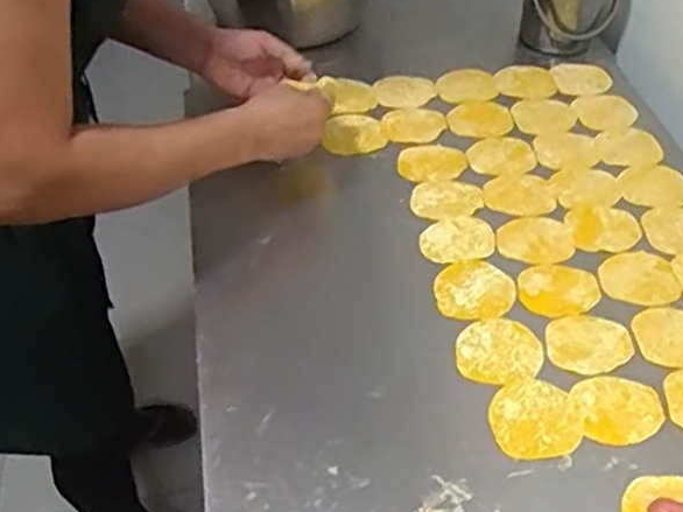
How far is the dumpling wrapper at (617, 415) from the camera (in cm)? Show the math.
Edge pixels: (577, 410), (663, 410)
True size ≈ 7.8 cm
Size in pixels = 663 - 577 = 86 px
Focal length ≈ 770 px
Distance = focal length · true size / size in pixels = 770 · 7.8 / 86 = 69.8 cm
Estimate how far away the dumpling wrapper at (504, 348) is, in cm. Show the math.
Edge pixels: (454, 354), (544, 354)
True size ≈ 8.5 cm
Size in pixels = 544 - 454 = 90 px
Distance = focal length · true size / size in pixels = 770 · 8.5 / 90 = 72.7 cm
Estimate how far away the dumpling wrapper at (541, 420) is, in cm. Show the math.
Edge pixels: (487, 420), (582, 420)
True size ≈ 8.4 cm
Size in pixels = 582 - 487 = 95 px
Distance = focal length · true size / size in pixels = 770 · 8.4 / 95 = 68.1 cm
